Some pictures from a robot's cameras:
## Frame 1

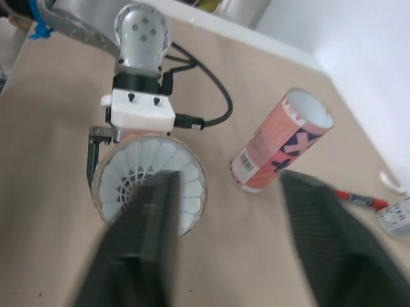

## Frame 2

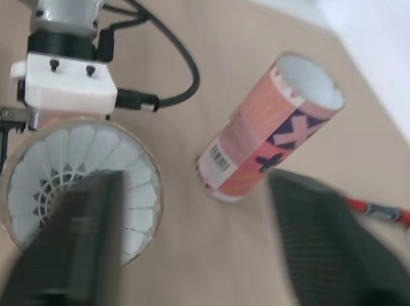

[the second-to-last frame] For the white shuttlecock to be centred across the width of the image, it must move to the right.
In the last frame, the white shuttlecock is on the left.
